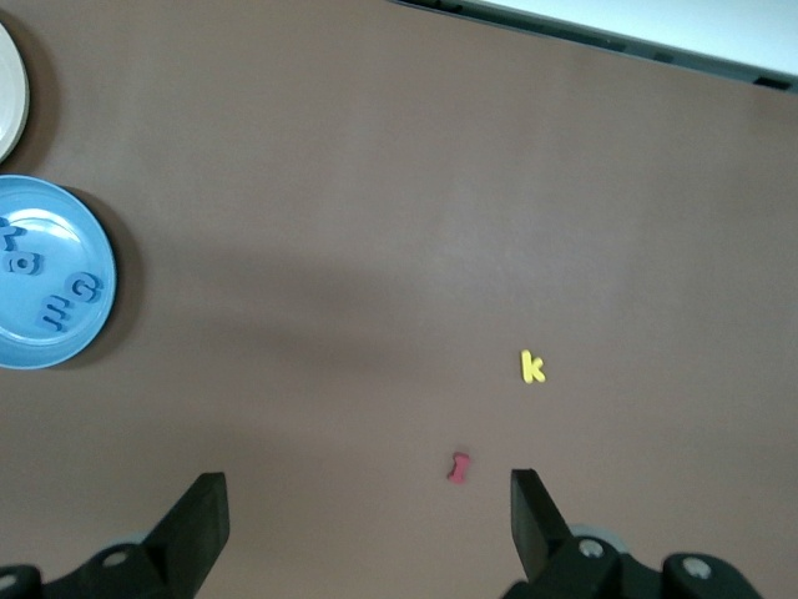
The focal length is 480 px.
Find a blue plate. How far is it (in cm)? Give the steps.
Pixel: (56, 256)
Edges: (57, 187), (57, 362)
Size in the image = 362 - 187 = 175 px
Real size ≈ 17.9 cm
Depth = focal length * real size / size in the image = 480 * 17.9 / 175 = 49.1 cm
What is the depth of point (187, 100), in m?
0.497
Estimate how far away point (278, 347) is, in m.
0.515
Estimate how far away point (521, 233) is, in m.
0.503
